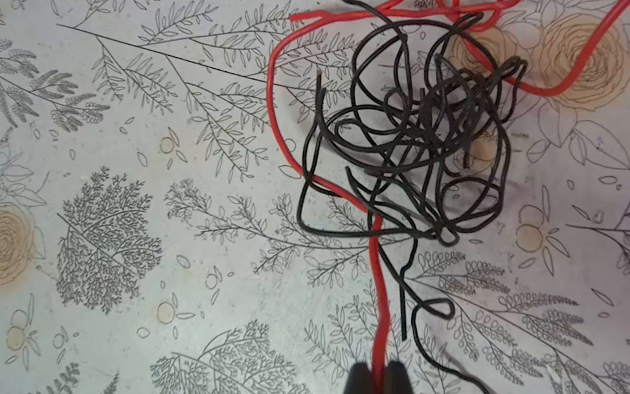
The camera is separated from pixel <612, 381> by 0.16 meters.
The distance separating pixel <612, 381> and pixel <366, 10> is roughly 0.17 meters.
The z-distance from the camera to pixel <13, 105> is 0.25 meters.
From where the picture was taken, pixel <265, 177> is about 0.21 meters away.
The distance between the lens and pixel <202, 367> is 0.21 meters.
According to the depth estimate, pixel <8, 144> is 0.25 meters from the camera.
